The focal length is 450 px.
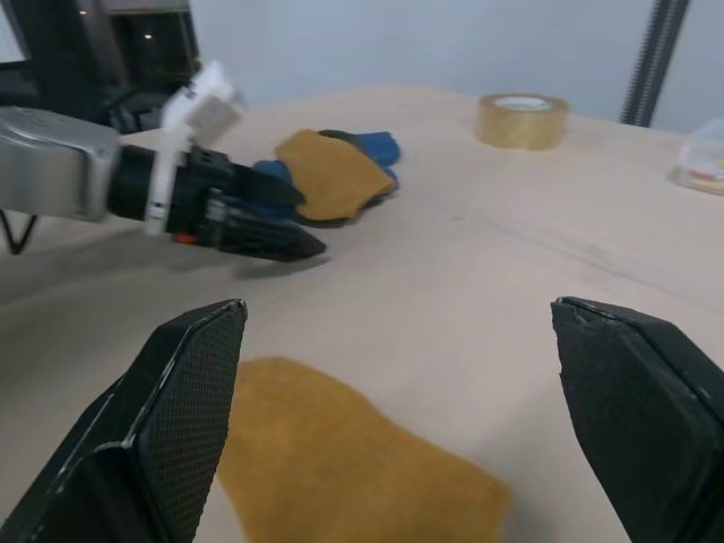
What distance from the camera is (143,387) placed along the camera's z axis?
64mm

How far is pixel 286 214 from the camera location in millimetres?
371

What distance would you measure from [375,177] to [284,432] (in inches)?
10.33

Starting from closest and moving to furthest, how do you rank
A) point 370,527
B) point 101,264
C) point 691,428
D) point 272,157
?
point 691,428 → point 370,527 → point 101,264 → point 272,157

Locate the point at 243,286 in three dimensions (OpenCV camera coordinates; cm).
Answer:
(-7.6, 1.0, 30.1)

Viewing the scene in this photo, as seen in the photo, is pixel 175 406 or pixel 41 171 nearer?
pixel 175 406

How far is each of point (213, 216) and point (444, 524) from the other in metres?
0.211

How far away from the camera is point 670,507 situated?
0.062m

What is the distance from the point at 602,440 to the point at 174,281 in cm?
28.7

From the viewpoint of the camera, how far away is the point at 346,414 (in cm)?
20.3

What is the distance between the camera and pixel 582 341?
86mm

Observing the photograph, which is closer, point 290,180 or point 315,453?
point 315,453

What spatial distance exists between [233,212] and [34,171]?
111mm

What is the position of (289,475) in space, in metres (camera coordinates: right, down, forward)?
(-0.027, 0.082, 0.179)

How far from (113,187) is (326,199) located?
0.159 metres

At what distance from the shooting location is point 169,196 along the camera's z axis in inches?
10.70

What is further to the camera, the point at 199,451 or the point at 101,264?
the point at 101,264

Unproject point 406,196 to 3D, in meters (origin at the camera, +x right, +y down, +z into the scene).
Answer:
(0.047, -0.072, 0.417)

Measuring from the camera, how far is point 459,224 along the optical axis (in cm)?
36.8

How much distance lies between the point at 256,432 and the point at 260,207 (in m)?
0.201

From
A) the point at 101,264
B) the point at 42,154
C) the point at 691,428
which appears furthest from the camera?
the point at 101,264

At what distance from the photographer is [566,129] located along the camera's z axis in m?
0.591

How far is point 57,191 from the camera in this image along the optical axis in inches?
10.08
